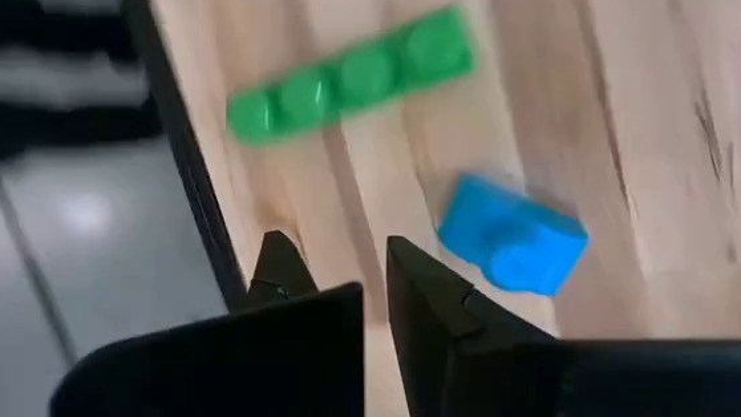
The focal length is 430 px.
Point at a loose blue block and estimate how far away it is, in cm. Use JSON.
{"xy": [510, 234], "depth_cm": 19.0}
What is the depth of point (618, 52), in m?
0.195
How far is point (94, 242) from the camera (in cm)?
140.2
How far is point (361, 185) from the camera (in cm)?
24.6
